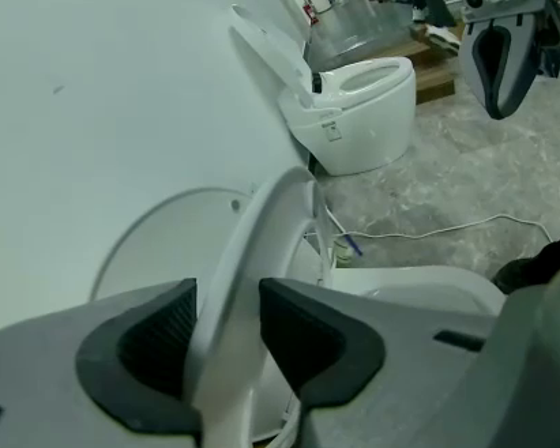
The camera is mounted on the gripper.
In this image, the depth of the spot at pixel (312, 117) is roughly 85.0 centimeters.
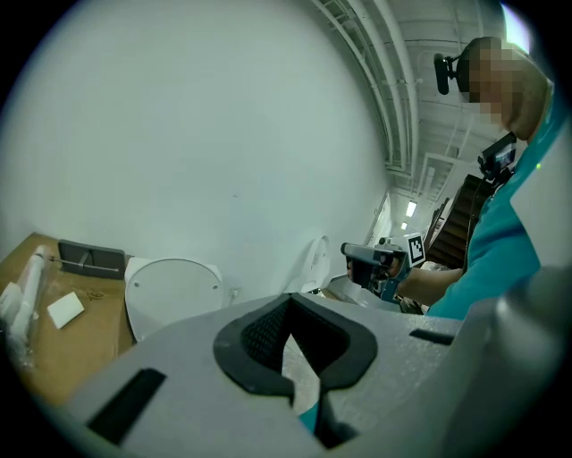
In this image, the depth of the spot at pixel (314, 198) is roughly 102.0 centimeters.
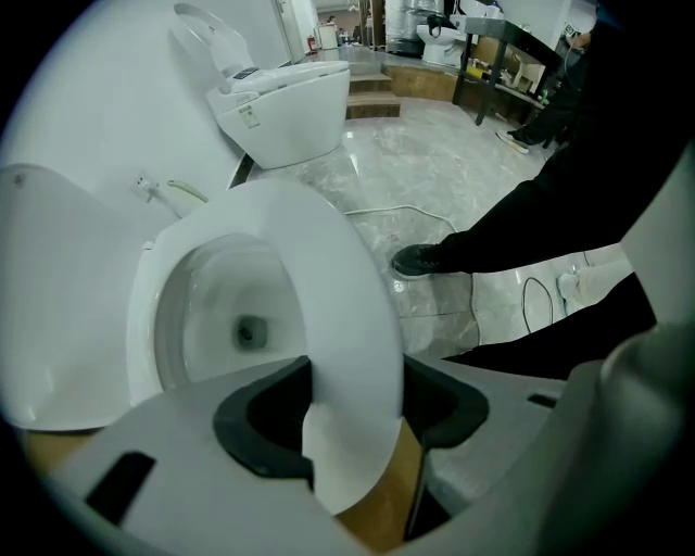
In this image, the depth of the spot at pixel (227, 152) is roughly 62.0 centimeters.
